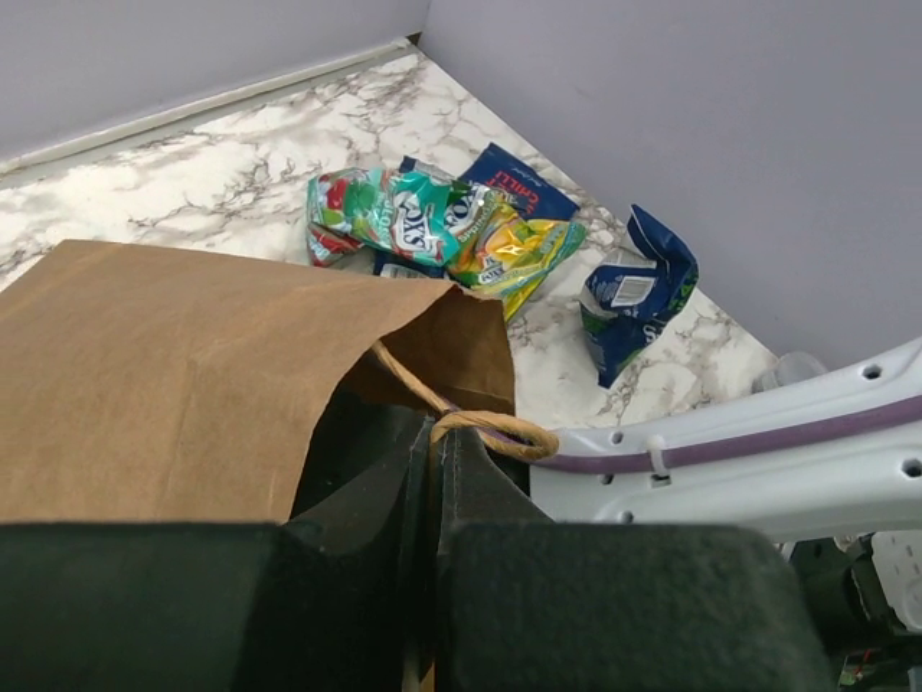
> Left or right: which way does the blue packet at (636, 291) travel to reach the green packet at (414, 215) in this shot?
left
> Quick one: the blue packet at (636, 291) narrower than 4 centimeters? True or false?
false
